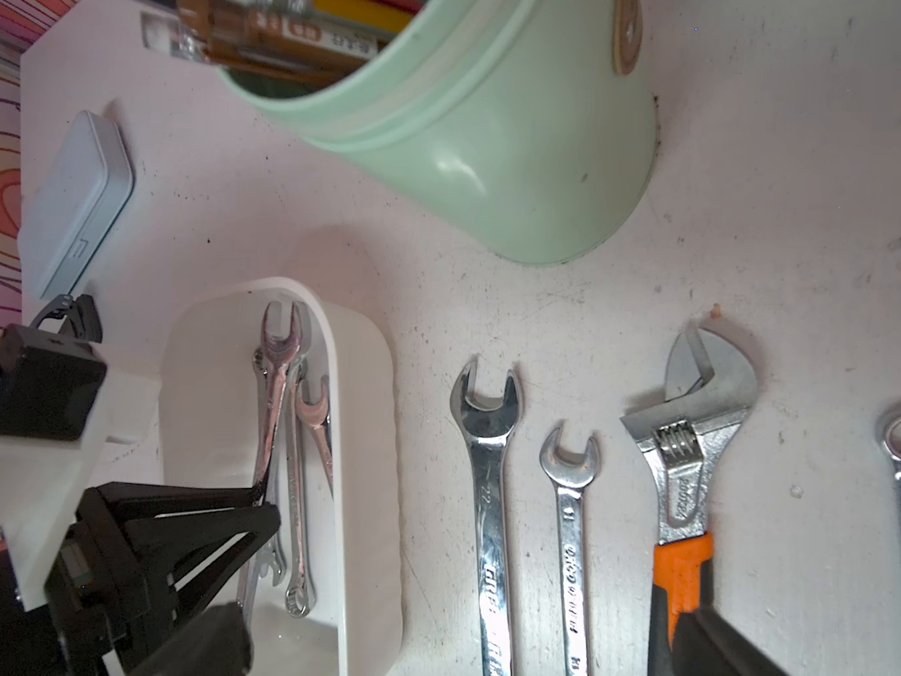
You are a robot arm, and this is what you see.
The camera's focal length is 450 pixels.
How far away from the fingertips is the smaller wrench at (315, 412)?
Answer:
approximately 24.9 centimetres
